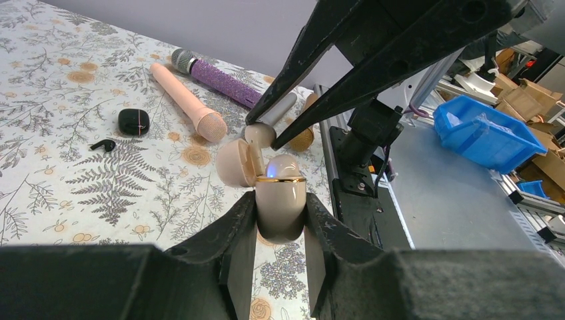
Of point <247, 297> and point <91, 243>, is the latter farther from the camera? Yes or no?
yes
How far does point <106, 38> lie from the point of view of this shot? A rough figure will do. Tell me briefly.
Looking through the camera, point <106, 38> is about 627mm away.
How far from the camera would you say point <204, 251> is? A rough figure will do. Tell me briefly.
Relative to the camera, point <204, 251> sits at a depth of 74mm.
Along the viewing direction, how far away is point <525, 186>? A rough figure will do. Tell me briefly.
The distance between the lens and point <525, 186> is 2481mm.
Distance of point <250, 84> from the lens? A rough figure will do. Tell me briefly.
In this image, the depth of point <250, 84> is roughly 694mm.
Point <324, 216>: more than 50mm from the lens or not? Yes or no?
yes
